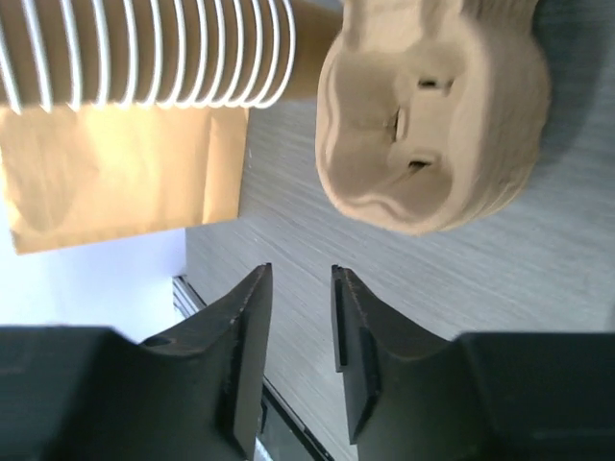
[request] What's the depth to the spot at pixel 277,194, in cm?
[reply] 47.2 cm
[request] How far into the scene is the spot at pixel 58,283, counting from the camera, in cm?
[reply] 71.8 cm
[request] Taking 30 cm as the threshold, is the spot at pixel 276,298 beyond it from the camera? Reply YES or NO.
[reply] YES
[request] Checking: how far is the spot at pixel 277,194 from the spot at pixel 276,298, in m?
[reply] 0.146 m
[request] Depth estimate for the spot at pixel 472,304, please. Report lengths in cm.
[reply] 28.5 cm
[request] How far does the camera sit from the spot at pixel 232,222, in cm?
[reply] 58.4 cm
